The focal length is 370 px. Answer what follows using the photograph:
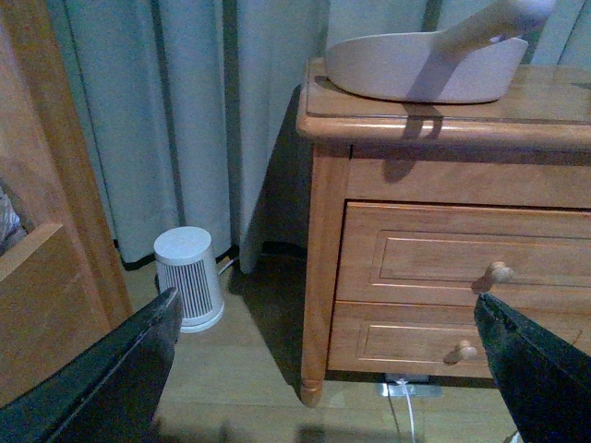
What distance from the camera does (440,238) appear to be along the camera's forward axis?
16.45 inches

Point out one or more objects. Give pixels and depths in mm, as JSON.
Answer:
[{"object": "small white slatted heater", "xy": [188, 276], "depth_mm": 719}]

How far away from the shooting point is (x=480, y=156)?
0.368 metres

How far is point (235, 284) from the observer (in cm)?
90.4

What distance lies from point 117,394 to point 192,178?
0.736 metres

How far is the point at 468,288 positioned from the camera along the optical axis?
1.501ft

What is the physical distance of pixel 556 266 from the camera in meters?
0.433

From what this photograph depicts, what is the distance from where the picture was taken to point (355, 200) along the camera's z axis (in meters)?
0.409

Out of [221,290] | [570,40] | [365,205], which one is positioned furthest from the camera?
[221,290]

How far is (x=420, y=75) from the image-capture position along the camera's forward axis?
37.2cm

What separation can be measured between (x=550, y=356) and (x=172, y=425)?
0.669 meters

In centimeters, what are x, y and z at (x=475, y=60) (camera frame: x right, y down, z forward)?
(17.8, -16.4, 36.2)

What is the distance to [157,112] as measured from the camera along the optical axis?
752mm

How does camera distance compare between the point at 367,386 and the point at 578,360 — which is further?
the point at 367,386

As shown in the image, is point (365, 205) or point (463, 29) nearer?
point (463, 29)

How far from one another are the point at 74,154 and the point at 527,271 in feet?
1.754

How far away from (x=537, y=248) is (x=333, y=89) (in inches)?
12.07

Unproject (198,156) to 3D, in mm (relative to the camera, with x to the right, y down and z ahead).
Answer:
(-198, -142, 748)
